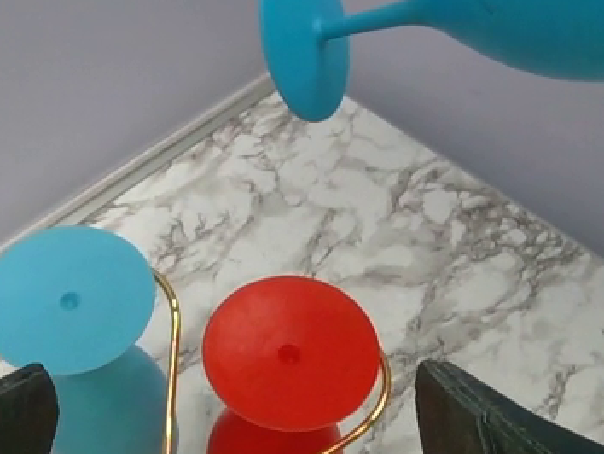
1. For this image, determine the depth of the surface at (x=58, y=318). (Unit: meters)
0.273
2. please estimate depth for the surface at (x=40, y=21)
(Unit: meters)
0.603
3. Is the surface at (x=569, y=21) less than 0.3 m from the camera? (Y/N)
Y
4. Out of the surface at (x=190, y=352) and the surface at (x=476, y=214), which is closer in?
surface at (x=190, y=352)
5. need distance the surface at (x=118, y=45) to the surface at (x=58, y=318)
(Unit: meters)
0.488
